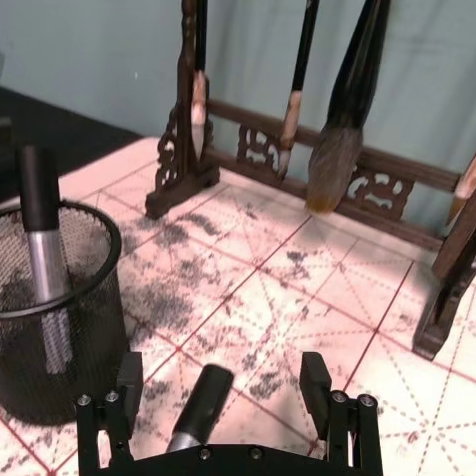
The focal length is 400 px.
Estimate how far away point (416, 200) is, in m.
0.37
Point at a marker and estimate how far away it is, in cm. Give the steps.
Pixel: (197, 408)
Opposite edges: (185, 405), (217, 421)
Span in the image = √((217 - 185)² + (421 - 405)²) = 36 px
Real span ≈ 2.0 cm
Distance from the camera = focal length · real span / span in the image = 400 · 2.0 / 36 = 22.2 cm
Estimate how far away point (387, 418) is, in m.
0.23
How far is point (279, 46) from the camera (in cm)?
38.3
